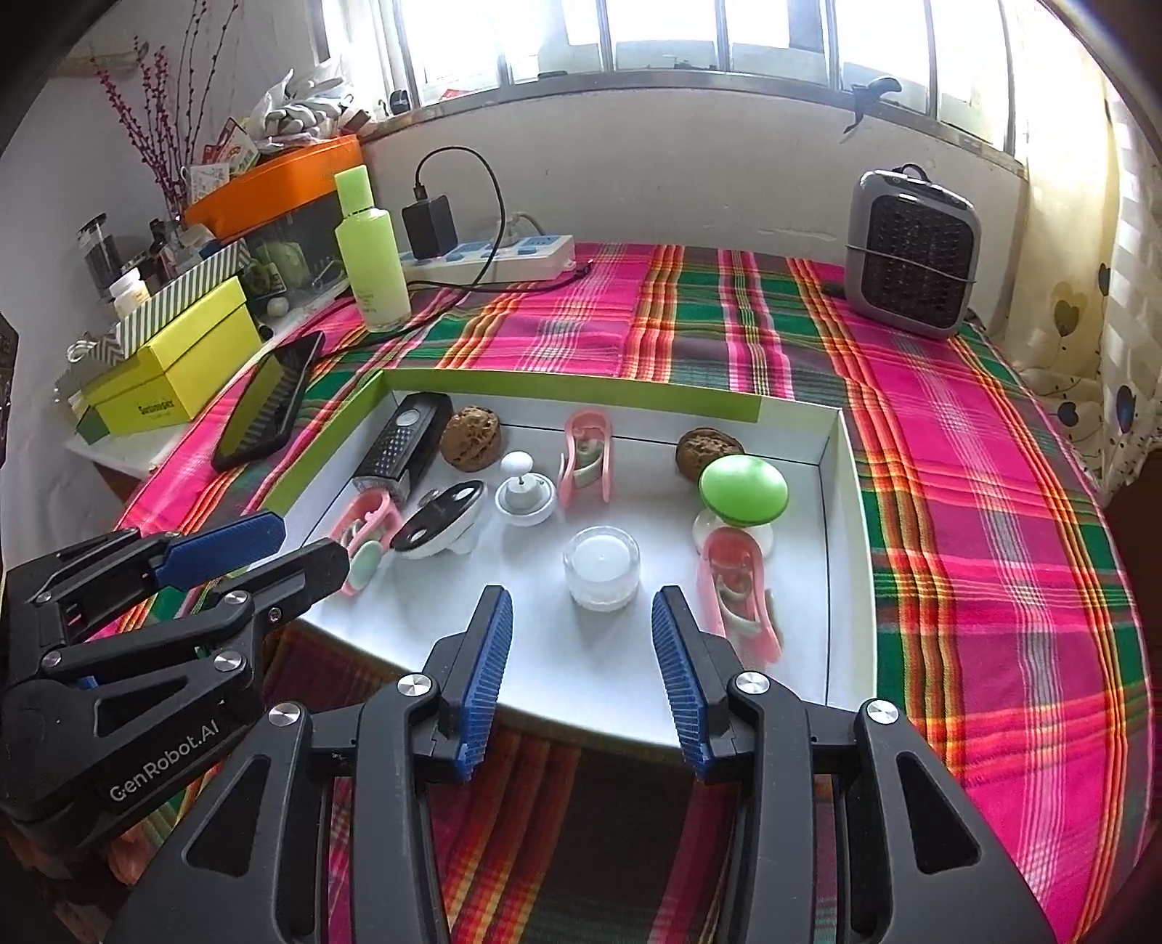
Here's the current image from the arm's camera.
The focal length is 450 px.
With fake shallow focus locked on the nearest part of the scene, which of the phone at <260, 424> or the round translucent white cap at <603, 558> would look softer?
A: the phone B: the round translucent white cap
A
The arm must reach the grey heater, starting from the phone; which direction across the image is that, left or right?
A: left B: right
B
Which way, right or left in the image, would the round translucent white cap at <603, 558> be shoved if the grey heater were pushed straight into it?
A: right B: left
B
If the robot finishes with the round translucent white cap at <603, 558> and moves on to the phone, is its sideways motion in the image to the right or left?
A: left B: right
A
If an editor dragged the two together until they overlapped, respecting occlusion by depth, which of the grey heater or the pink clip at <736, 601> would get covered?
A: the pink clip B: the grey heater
B
